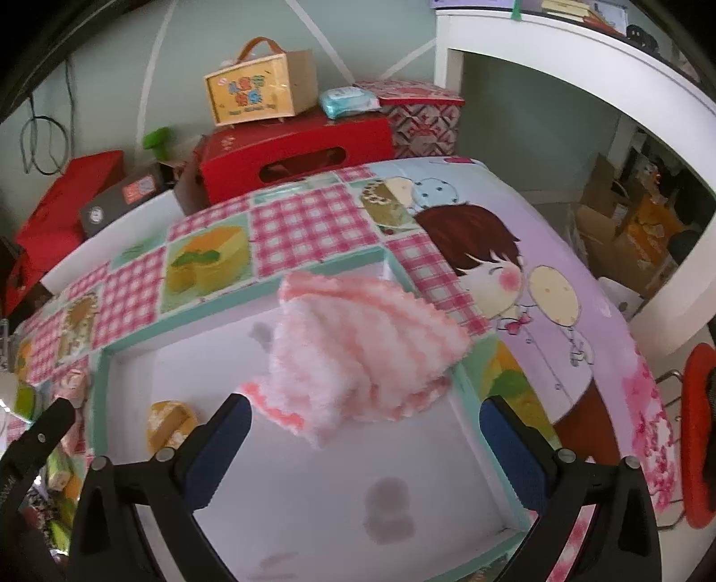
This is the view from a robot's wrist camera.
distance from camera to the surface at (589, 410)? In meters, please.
0.154 m.
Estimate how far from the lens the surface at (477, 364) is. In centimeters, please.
19.1 cm.
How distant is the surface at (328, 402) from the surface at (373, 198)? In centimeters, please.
25.4 cm.
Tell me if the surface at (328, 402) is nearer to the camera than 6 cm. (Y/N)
N.
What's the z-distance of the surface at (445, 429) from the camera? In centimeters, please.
16.7 cm.
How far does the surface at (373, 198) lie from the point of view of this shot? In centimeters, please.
30.9 cm.
